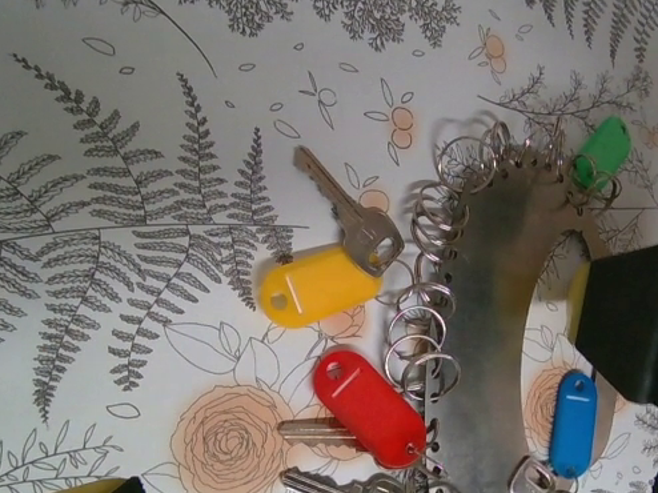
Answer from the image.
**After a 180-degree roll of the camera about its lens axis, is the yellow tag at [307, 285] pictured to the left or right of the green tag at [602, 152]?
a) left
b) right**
b

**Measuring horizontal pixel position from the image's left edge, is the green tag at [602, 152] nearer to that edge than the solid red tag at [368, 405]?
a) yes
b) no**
b

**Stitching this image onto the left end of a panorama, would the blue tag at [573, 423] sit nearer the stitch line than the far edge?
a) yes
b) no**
a

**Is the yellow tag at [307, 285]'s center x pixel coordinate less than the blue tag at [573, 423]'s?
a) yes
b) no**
a

